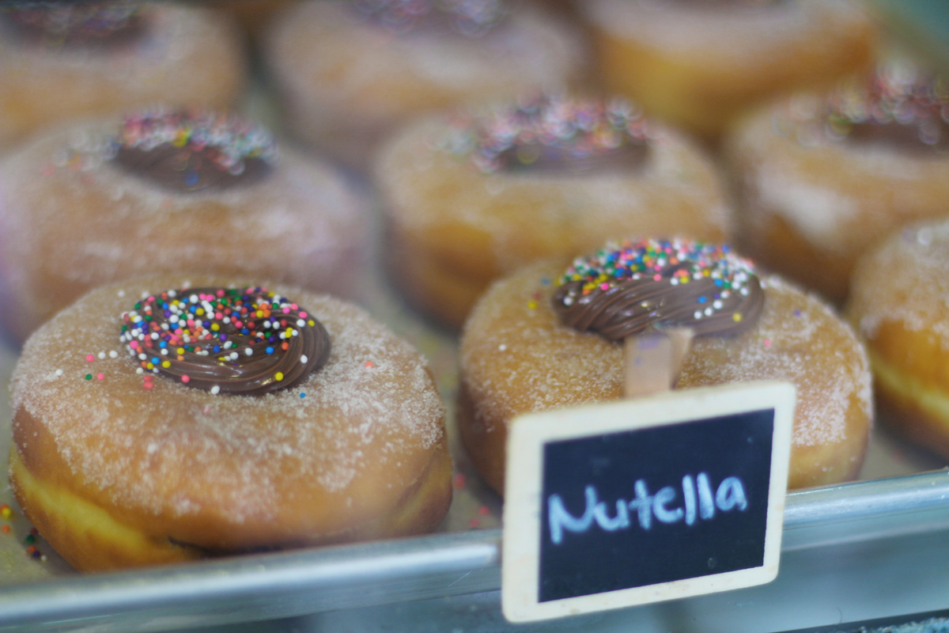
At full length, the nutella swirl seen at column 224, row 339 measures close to 4.7 centimetres.
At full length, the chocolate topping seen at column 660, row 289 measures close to 5.1 centimetres.
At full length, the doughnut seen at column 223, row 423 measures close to 9.2 centimetres.
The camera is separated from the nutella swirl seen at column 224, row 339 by 29.1 centimetres.
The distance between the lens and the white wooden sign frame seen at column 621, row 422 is 23.3 centimetres.
